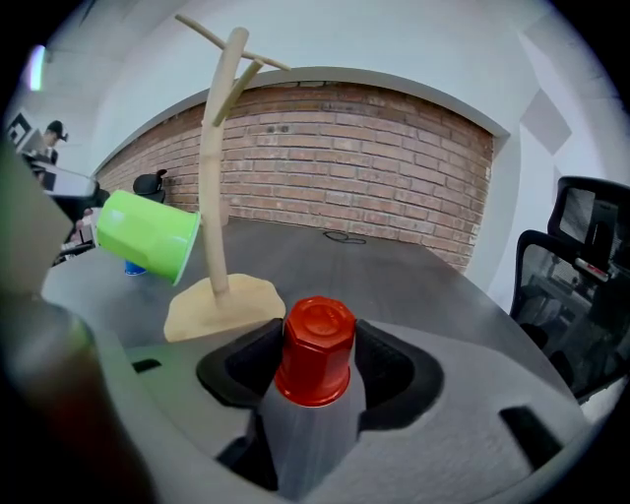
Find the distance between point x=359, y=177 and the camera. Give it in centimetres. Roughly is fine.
Approx. 59 centimetres.
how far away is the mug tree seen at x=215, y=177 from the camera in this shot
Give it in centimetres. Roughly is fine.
Approx. 12 centimetres.
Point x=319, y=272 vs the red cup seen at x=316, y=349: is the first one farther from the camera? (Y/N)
Y.
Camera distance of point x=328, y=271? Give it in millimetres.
Approx. 321 millimetres.
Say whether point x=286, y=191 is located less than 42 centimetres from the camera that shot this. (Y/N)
N.
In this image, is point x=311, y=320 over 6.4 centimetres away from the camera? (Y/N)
Y.
